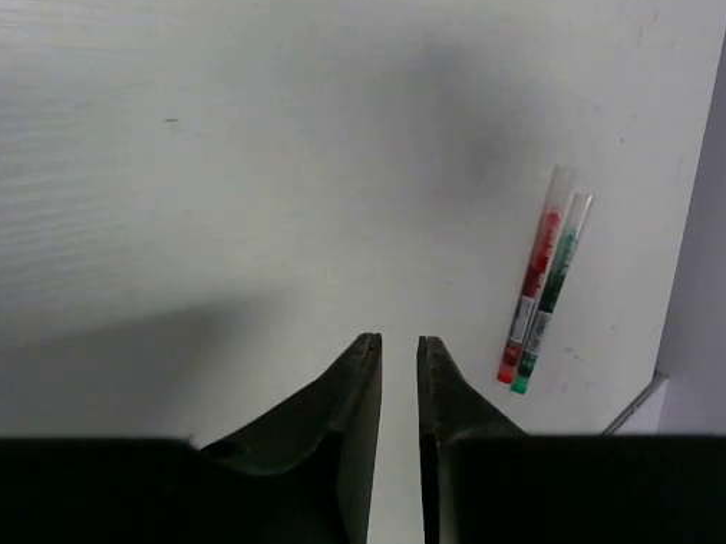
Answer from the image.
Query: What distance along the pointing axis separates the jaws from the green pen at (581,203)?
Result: 0.203 meters
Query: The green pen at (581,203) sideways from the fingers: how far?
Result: 0.114 meters to the right
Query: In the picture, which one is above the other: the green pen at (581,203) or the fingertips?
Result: the green pen at (581,203)
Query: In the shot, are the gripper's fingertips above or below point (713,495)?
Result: above
